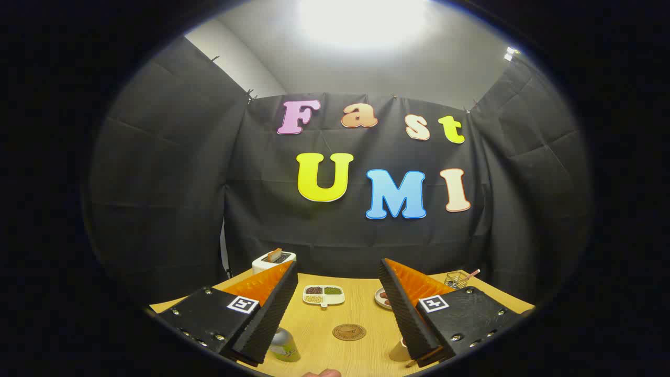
Need the closer of the wooden counter at x=361, y=314 and the small plate at x=381, y=300 to the camera. Tell me briefly. Answer: The wooden counter is the nearer one.
I'd like to know which is nearer the camera: the wooden worktop at x=335, y=314 or the white toaster at x=273, y=260. Tell me briefly. Answer: I'd say the wooden worktop.
Which has more distance from the camera: pixel x=341, y=181 or the white divided dish at x=324, y=295? Tell me briefly. Answer: It would be pixel x=341, y=181.
Range to pixel x=229, y=148, in centimetres? Tell me briefly. Answer: It's 88.6 cm away.
